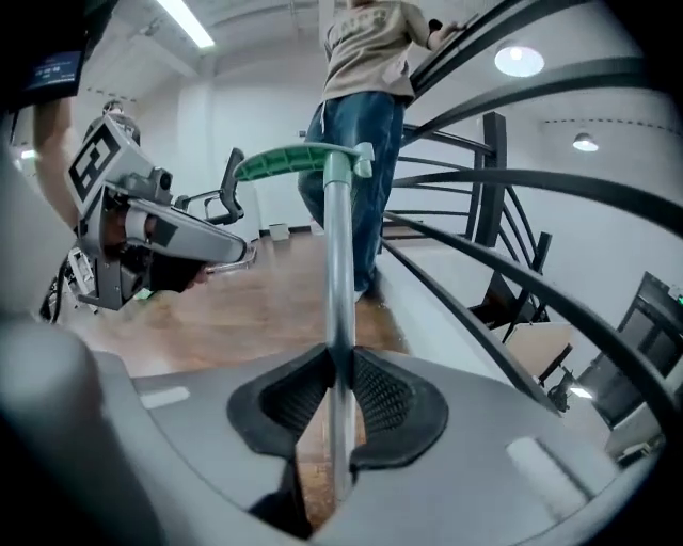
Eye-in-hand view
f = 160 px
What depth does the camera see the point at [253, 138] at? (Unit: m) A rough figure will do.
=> 1.59
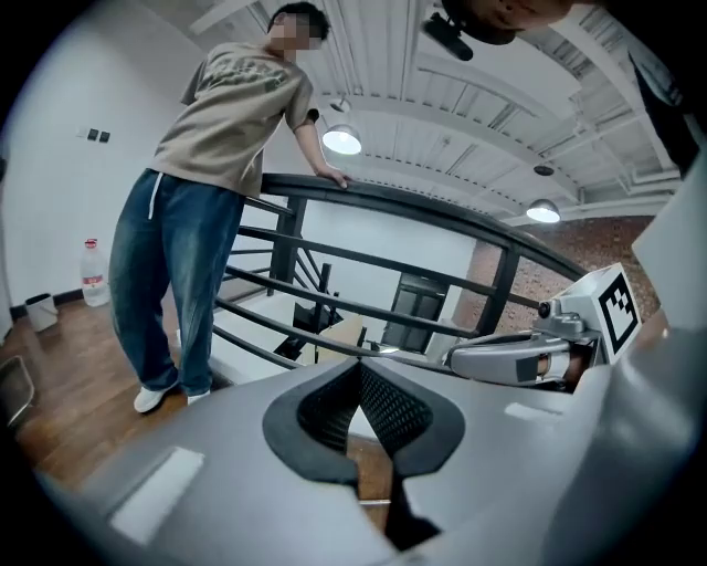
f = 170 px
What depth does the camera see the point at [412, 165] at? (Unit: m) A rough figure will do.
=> 3.13
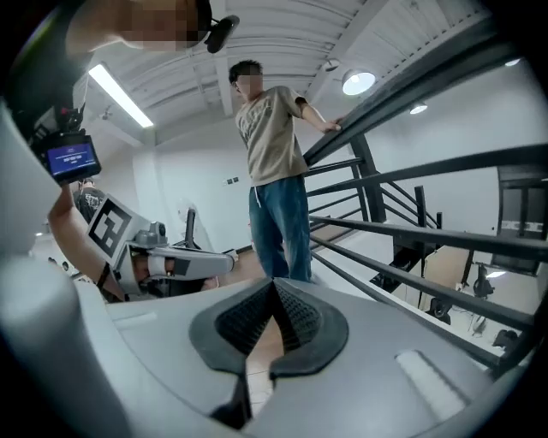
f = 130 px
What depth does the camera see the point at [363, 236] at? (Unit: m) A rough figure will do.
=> 1.27
